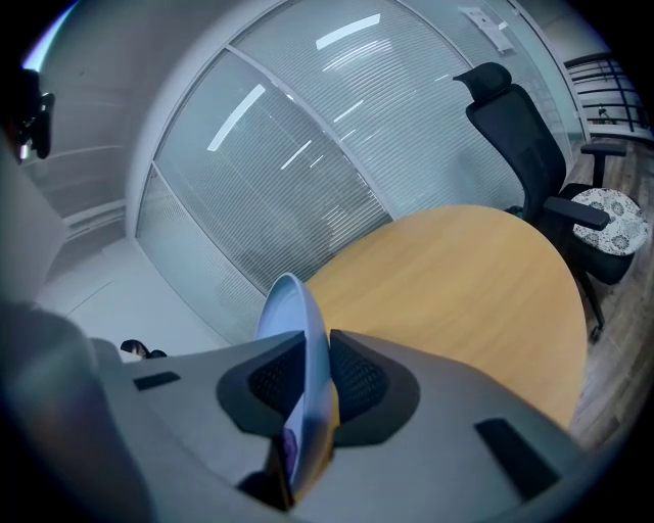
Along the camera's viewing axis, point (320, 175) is 78.8 cm out.
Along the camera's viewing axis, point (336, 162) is 75.1 cm out.
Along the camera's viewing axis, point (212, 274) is 116.4 cm out.
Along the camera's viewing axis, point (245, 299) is 123.0 cm out.
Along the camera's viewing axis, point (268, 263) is 106.2 cm out.
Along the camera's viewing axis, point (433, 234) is 41.5 cm out.
